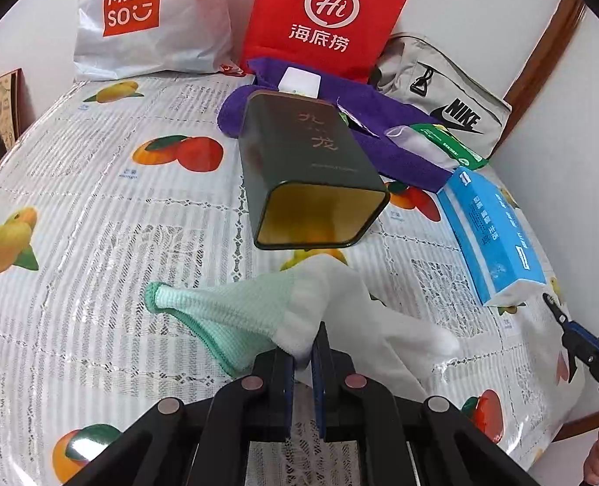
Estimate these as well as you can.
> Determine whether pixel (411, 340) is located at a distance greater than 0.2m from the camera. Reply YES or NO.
NO
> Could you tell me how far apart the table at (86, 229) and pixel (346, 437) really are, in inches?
7.6in
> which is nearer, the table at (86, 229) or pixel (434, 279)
It looks like the table at (86, 229) is nearer.
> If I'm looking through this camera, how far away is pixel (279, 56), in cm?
Around 36.3cm.
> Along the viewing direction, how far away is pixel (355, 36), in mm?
Roughly 338mm from the viewpoint.
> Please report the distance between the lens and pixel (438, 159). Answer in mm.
It's 315mm away.
